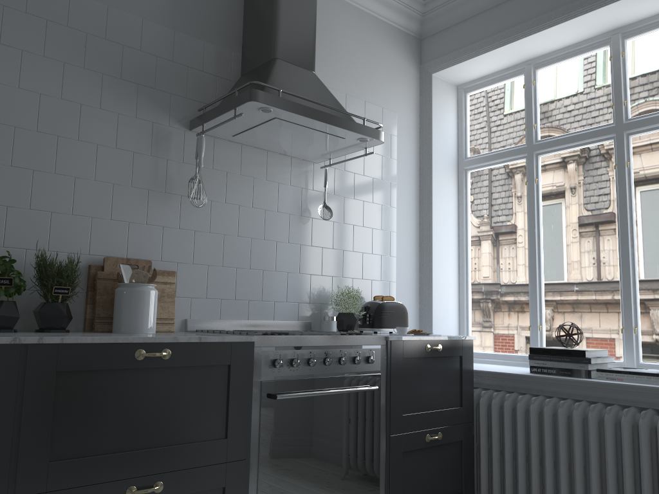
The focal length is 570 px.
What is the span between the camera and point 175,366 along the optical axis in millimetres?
2071

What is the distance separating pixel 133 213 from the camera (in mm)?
2651

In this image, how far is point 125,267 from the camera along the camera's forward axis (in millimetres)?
2483

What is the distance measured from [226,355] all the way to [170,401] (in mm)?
269

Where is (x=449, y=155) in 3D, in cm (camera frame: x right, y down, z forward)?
(87, -67, 414)

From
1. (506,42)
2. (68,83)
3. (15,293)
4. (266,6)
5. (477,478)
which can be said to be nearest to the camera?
(15,293)

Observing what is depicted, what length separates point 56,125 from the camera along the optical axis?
2.46 metres

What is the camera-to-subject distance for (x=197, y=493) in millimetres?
2098

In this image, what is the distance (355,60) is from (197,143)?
4.67 feet

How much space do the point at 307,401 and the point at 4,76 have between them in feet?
6.06

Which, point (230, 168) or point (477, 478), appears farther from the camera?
point (477, 478)

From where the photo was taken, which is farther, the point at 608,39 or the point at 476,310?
the point at 476,310

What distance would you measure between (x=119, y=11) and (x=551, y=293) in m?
2.92

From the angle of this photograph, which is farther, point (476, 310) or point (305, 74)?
point (476, 310)

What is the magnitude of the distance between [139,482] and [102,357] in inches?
17.8

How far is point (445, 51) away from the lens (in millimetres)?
4003

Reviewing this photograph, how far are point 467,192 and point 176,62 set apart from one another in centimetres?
225

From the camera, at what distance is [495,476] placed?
3.11 metres

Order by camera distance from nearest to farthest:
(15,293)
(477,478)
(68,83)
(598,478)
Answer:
(15,293)
(68,83)
(598,478)
(477,478)

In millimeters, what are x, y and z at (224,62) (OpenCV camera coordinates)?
(-558, -984, 3047)

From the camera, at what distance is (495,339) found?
12.7 ft

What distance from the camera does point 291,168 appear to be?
10.8 feet

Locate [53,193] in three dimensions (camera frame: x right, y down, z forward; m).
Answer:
(-1.17, -0.23, 2.43)
